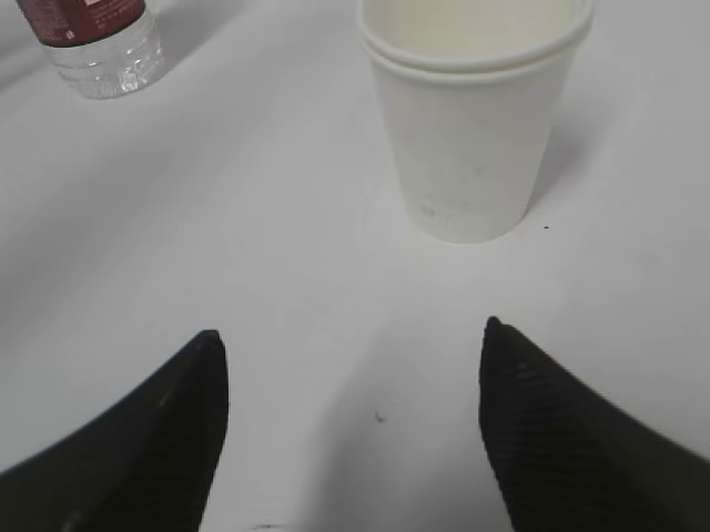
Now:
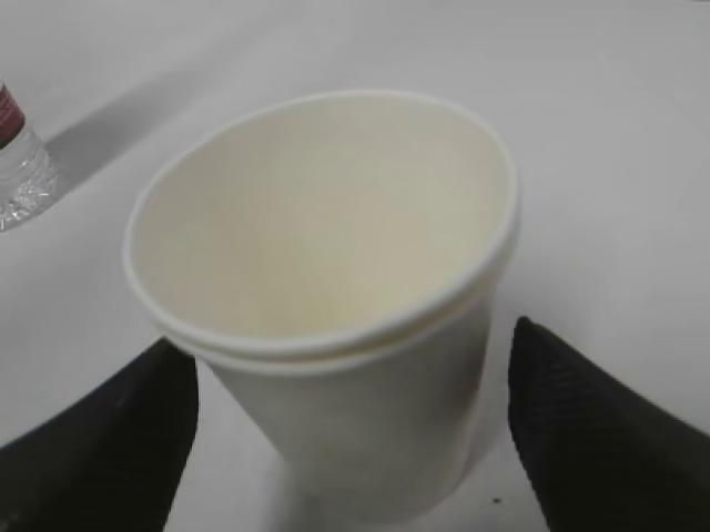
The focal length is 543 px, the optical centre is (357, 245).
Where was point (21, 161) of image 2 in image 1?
[143, 37]
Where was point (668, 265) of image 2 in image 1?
[662, 98]
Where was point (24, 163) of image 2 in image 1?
[145, 39]
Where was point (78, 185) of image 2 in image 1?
[182, 61]
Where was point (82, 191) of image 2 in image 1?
[187, 65]
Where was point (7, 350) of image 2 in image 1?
[171, 169]
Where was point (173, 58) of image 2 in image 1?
out of view
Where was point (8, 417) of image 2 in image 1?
[190, 207]
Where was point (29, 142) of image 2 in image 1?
[148, 19]
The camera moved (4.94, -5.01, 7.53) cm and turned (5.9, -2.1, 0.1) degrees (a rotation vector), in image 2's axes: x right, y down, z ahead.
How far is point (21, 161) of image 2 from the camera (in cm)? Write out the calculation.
Same point in image 1: (143, 37)
Lens distortion: small
Corrected for the turn = (143, 37) rotated by (-5.9, 2.1, -0.1) degrees = (172, 102)
Parallax in x = 172 − 21 = 151 px
Pixels from centre = 172 − 357 = -185 px
Depth = (focal length × move right − pixels from centre × move ahead) ÷ parallax = (543 × 4.94 − (-185) × 7.53) ÷ 151 = (2682.42 − (-1393.05)) ÷ 151 = 4075.47 ÷ 151 = 27.0 cm
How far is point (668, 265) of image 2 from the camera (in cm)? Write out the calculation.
Same point in image 1: (662, 98)
Lens distortion: small
Corrected for the turn = (662, 98) rotated by (-5.9, 2.1, -0.1) degrees = (681, 154)
Parallax in y = 154 − 265 = -111 px
Pixels from centre = 154 − 245 = -91 px
Depth = (focal length × move down − pixels from centre × move ahead) ÷ parallax = (543 × (-5.01) − (-91) × 7.53) ÷ (-111) = (-2720.43 − (-685.23)) ÷ (-111) = -2035.2 ÷ (-111) = 18.3 cm
